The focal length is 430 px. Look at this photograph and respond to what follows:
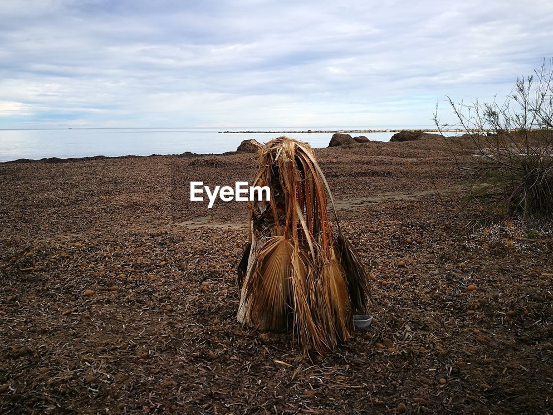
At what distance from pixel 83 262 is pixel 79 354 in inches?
88.0

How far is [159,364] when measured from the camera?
330 centimetres

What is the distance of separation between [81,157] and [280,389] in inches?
721

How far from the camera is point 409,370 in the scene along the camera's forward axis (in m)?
3.26

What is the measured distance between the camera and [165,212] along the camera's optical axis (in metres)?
8.79

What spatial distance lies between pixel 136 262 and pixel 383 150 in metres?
14.8

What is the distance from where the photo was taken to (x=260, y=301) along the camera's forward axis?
3.65 metres

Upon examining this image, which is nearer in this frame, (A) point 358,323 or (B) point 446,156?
(A) point 358,323

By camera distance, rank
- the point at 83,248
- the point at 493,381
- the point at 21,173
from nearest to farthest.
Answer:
the point at 493,381, the point at 83,248, the point at 21,173

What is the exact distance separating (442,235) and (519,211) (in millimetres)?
1419

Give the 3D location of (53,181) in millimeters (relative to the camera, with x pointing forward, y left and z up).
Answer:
(11979, 6200, 718)

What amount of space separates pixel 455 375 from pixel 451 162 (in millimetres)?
12646

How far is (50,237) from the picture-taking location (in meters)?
6.52

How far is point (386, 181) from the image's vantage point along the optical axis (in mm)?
11605

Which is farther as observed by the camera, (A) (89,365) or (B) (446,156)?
(B) (446,156)

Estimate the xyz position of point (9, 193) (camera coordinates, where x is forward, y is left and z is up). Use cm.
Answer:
(1032, 639, 34)

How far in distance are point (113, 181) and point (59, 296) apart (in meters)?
8.45

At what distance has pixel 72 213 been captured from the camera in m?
8.49

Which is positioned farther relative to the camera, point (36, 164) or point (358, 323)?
point (36, 164)

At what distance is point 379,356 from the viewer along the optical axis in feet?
11.2

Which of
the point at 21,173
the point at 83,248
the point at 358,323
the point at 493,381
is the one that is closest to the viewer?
the point at 493,381

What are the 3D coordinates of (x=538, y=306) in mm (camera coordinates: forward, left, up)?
(4024, -2430, -915)

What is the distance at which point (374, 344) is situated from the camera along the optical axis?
11.8ft
